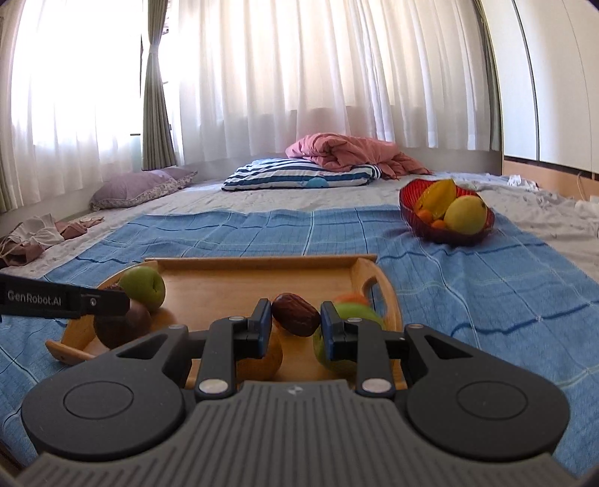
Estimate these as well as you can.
<question>If you stretched a string from the yellow mango-ish fruit near 466,215 straight to the surface at 467,269, how long would it be, in inches? Answer in a sentence.</question>
<answer>The direct distance between the yellow mango-ish fruit near 466,215 and the surface at 467,269 works out to 5.3 inches.</answer>
<question>If you stretched a string from the surface at 355,22 straight to the starfruit near 438,199, how long would it be, in inches? Answer in a sentence.</question>
<answer>The direct distance between the surface at 355,22 and the starfruit near 438,199 works out to 61.7 inches.</answer>
<question>If you stretched a string from the surface at 312,224 straight to the surface at 499,70, how long would it be, in inches? Answer in a sentence.</question>
<answer>The direct distance between the surface at 312,224 and the surface at 499,70 works out to 64.4 inches.</answer>
<question>If you stretched a string from the surface at 135,69 straight to the surface at 433,23, how long would it be, in inches? Answer in a sentence.</question>
<answer>The direct distance between the surface at 135,69 and the surface at 433,23 works out to 85.1 inches.</answer>
<question>What's the camera-distance offset of the surface at 355,22 beyond the starfruit near 438,199, in inches? Answer in a sentence.</question>
<answer>Compared with the starfruit near 438,199, the surface at 355,22 is farther from the lens by 33.5 inches.</answer>
<question>Pick the farther one: the surface at 467,269 or the yellow mango-ish fruit near 466,215. Answer in a sentence.</question>
<answer>Of the surface at 467,269 and the yellow mango-ish fruit near 466,215, the camera is farther from the yellow mango-ish fruit near 466,215.</answer>
<question>Distance of the surface at 433,23 from the lens, in inches? Answer in a sentence.</question>
<answer>Seen from the camera, the surface at 433,23 lies at a depth of 50.3 inches.</answer>
